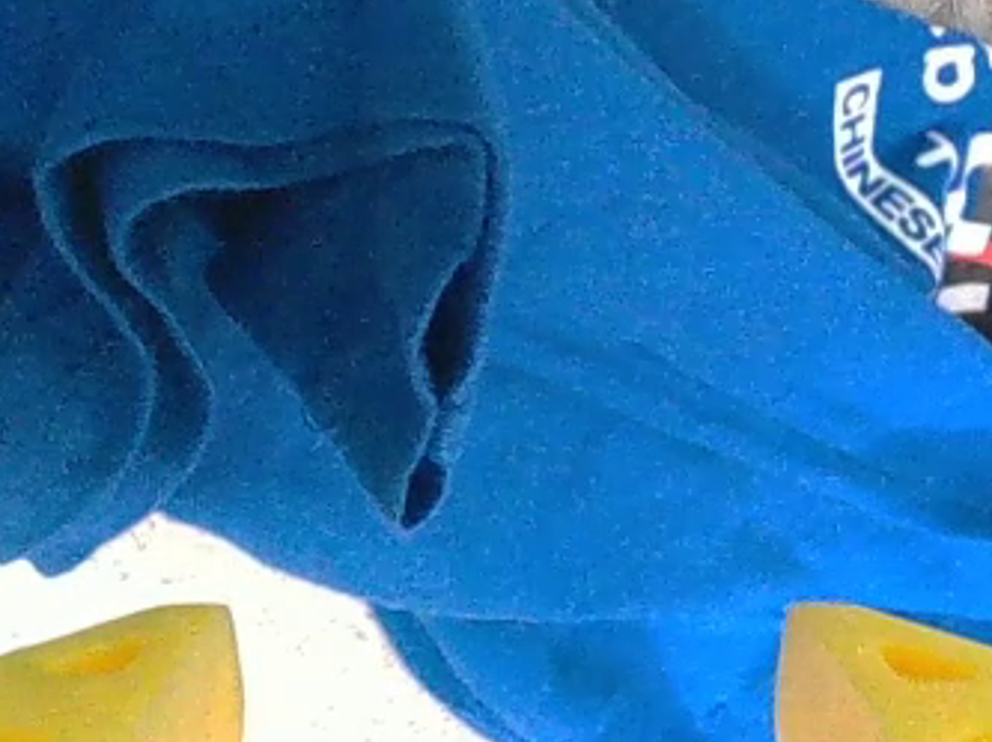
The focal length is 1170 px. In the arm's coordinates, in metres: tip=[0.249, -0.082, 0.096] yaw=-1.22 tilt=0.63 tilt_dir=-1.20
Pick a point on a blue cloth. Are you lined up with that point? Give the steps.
Blue cloth: at (281, 174)
Spot straight below the gripper: (129, 272)
Error right in the image ≈ 0.002 m
Error up in the image ≈ 0.029 m
Image right, in the arm's axes = (cos(yaw), sin(yaw)) = (cos(-1.22), sin(-1.22)) = (0.344, -0.939)
Image up, in the arm's axes = (-sin(yaw), cos(yaw)) = (0.939, 0.344)
Move = error right × image right + error up × image up = 0.002 × (0.344, -0.939) + 0.029 × (0.939, 0.344) = (0.028, 0.008) m
Target = tip + move = (0.249, -0.082) + (0.028, 0.008) = (0.277, -0.074) m
Distance to move = √(0.028² + 0.008²) = 0.029 m
Lined up (within 0.02 m)? 0.029 ≥ 0.02, so no
